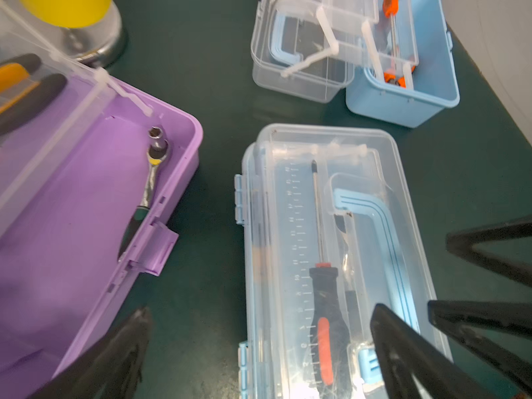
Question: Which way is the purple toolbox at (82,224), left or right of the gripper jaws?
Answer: left

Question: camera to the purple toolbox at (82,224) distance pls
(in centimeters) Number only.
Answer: 25.9

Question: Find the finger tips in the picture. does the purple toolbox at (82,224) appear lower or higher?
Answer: higher

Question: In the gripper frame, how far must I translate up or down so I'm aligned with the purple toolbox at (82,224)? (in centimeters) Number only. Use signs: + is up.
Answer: -5.7

